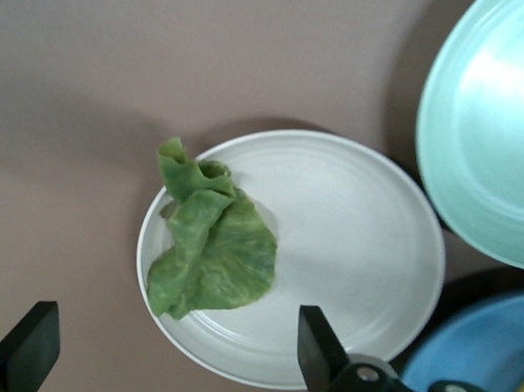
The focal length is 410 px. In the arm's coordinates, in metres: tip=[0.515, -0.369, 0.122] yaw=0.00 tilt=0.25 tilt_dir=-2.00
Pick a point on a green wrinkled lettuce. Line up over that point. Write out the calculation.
Green wrinkled lettuce: pixel (212, 245)
Where the gripper would land: (204, 223)
Offset right in the picture ≈ 0.003 m
Offset up in the picture ≈ -0.026 m
Picture right, in the arm's axes = (cos(yaw), sin(yaw)) = (cos(0.00), sin(0.00)) = (1.000, 0.000)
Picture up, in the arm's axes = (-sin(yaw), cos(yaw)) = (0.000, 1.000)
Move = offset right × picture right + offset up × picture up = 0.003 × (1.000, 0.000) + (-0.026) × (0.000, 1.000) = (0.003, -0.026) m
Goal = tip + move = (0.515, -0.369) + (0.003, -0.026) = (0.518, -0.395) m
Distance to move = √(0.003² + (-0.026)²) = 0.026 m
Lined up already (within 0.02 m)? 0.026 ≥ 0.02, so no
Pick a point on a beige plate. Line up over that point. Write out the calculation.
Beige plate: pixel (348, 251)
Where the gripper would land: (204, 223)
Offset right in the picture ≈ 0.095 m
Offset up in the picture ≈ -0.029 m
Picture right, in the arm's axes = (cos(yaw), sin(yaw)) = (cos(0.00), sin(0.00)) = (1.000, 0.000)
Picture up, in the arm's axes = (-sin(yaw), cos(yaw)) = (0.000, 1.000)
Move = offset right × picture right + offset up × picture up = 0.095 × (1.000, 0.000) + (-0.029) × (0.000, 1.000) = (0.095, -0.029) m
Goal = tip + move = (0.515, -0.369) + (0.095, -0.029) = (0.610, -0.398) m
Distance to move = √(0.095² + (-0.029)²) = 0.099 m
Lined up already (within 0.02 m)? 0.099 ≥ 0.02, so no
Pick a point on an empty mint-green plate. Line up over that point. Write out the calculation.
Empty mint-green plate: pixel (497, 125)
Where the gripper would land: (204, 223)
Offset right in the picture ≈ 0.171 m
Offset up in the picture ≈ 0.060 m
Picture right, in the arm's axes = (cos(yaw), sin(yaw)) = (cos(0.00), sin(0.00)) = (1.000, 0.000)
Picture up, in the arm's axes = (-sin(yaw), cos(yaw)) = (0.000, 1.000)
Move = offset right × picture right + offset up × picture up = 0.171 × (1.000, 0.000) + 0.060 × (0.000, 1.000) = (0.171, 0.060) m
Goal = tip + move = (0.515, -0.369) + (0.171, 0.060) = (0.686, -0.309) m
Distance to move = √(0.171² + 0.060²) = 0.181 m
Lined up already (within 0.02 m)? 0.181 ≥ 0.02, so no
